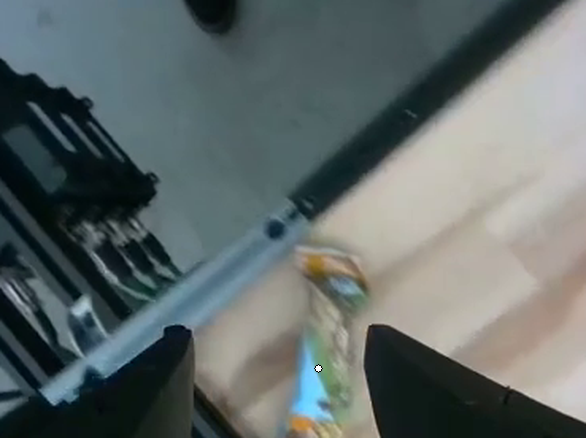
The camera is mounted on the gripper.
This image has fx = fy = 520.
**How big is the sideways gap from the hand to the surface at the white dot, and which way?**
Right 1.1 inches

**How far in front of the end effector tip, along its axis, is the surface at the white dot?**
About 5.0 inches

